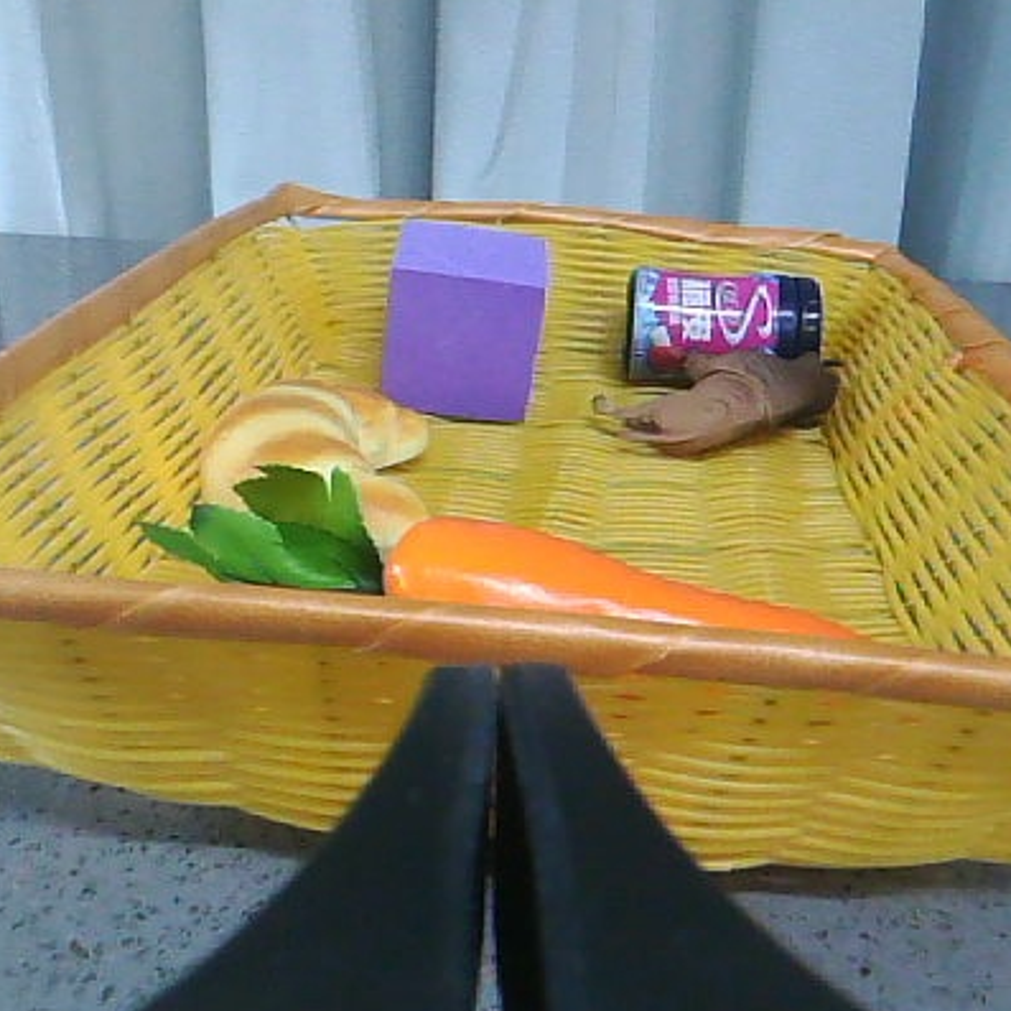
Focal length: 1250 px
Wiping the photo from its left edge toward its right edge, which gets reached sooner, the croissant at 309,424 or the purple block at 467,283? Answer in JSON. -> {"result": "the croissant"}
If this were one lens of a stereo pair, which would show the larger disparity between left and right images: the purple block at 467,283 or the carrot at 457,558? Answer in JSON. -> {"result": "the carrot"}
If my eyes are on the croissant at 309,424 and I'm where the camera is, should I glance left or right to spot the purple block at 467,283? Answer in JSON. -> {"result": "right"}
In a depth visualization where nearer surfaces are drawn brighter, which would appear darker, the purple block at 467,283 or the carrot at 457,558? Answer in JSON. -> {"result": "the purple block"}
